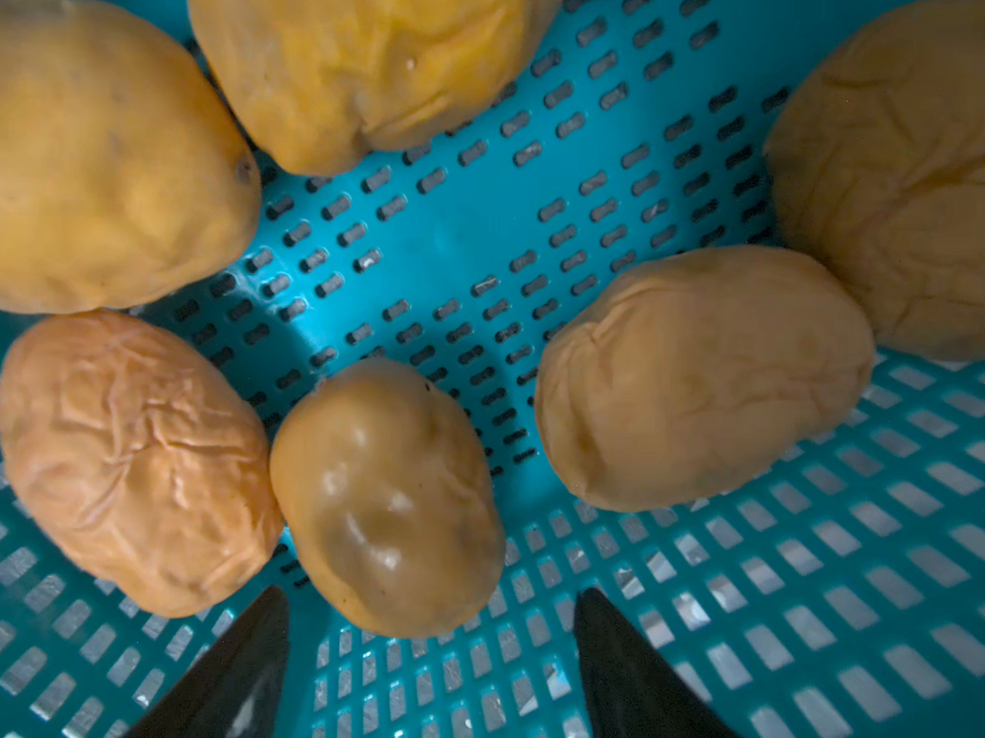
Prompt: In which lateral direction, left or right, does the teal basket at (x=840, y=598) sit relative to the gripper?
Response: right

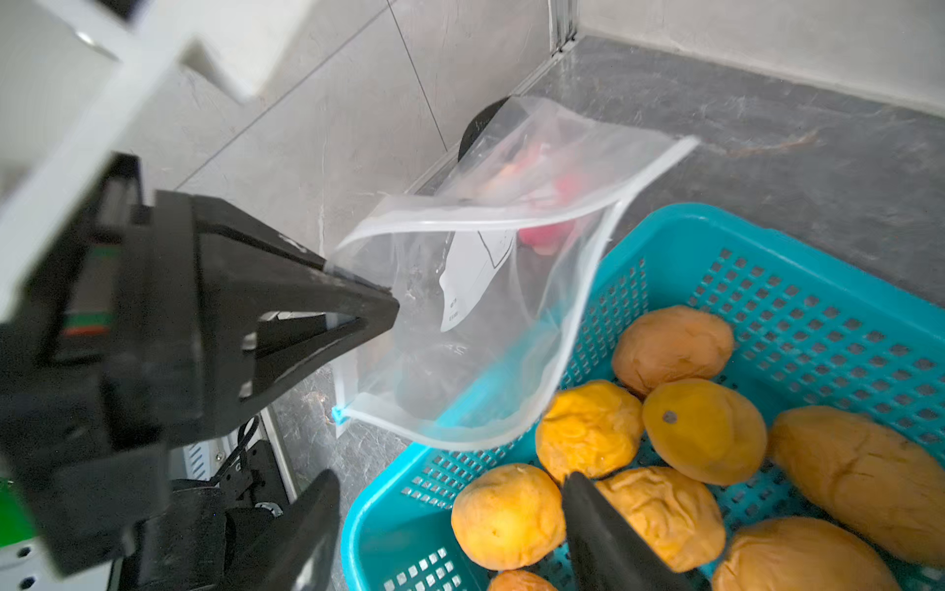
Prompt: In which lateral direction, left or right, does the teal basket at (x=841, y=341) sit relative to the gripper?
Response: right

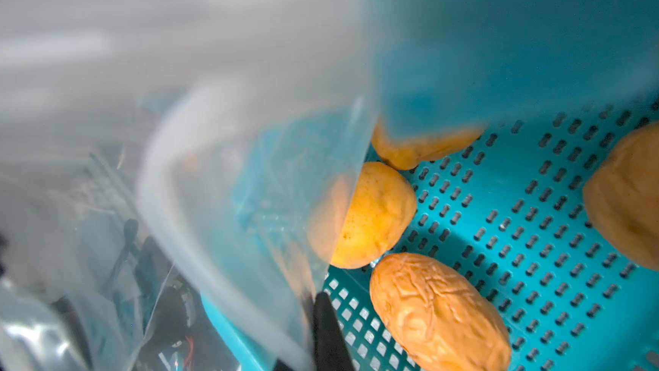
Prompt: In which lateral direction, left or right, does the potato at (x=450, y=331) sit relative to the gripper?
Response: right

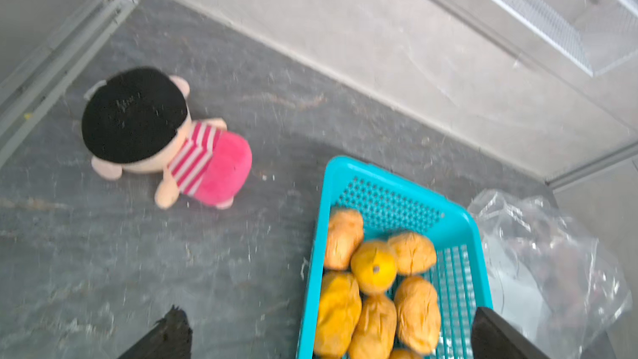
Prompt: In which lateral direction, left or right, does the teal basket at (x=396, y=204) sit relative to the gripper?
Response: right

